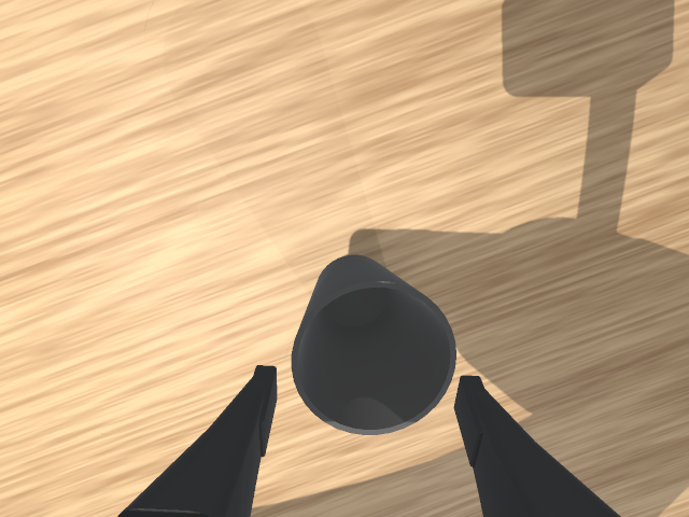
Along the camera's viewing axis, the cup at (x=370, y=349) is 286 millimetres out.
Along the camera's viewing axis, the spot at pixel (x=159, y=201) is 293 millimetres out.
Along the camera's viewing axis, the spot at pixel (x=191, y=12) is 270 millimetres out.
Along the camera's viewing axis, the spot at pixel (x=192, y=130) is 285 millimetres out.
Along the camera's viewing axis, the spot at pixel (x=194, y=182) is 292 millimetres out.
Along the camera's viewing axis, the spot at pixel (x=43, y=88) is 273 millimetres out.
